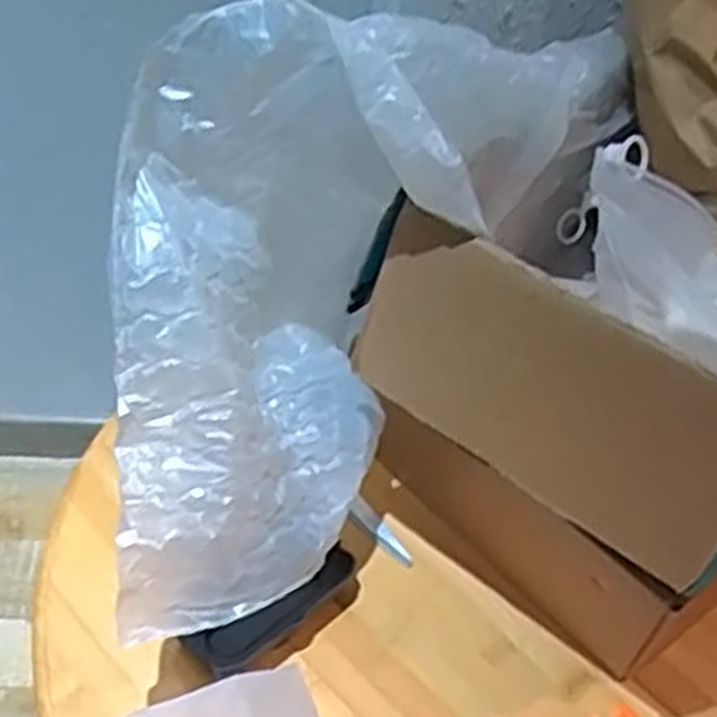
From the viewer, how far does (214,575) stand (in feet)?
1.63

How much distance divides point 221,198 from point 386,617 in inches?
10.44

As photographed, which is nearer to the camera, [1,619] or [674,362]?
[674,362]

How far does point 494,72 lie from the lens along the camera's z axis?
50.5 centimetres

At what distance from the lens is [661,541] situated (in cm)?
47.6

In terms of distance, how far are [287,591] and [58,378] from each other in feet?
2.40

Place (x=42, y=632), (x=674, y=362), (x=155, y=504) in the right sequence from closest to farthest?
(x=674, y=362), (x=155, y=504), (x=42, y=632)

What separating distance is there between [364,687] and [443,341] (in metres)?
0.21

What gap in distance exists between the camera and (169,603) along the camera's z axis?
0.49 m

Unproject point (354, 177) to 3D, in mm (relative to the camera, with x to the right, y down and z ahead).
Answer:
(-2, -105, 579)

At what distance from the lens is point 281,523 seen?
524 millimetres

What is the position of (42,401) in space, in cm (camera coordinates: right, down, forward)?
(-39.0, 5.3, 120.5)

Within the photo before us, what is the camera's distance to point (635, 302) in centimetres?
48.9

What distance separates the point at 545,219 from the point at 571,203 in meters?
0.02

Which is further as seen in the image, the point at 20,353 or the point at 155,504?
the point at 20,353

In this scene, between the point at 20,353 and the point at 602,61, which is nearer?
the point at 602,61

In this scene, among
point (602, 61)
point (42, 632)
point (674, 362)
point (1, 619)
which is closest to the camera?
point (674, 362)

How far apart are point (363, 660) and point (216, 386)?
0.19m

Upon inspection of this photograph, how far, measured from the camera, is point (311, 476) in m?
0.55

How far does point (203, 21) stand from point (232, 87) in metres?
0.04

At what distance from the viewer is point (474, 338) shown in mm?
500

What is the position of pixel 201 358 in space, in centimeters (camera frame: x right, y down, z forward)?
(-7.9, 0.0, 49.2)

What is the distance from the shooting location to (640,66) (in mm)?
594
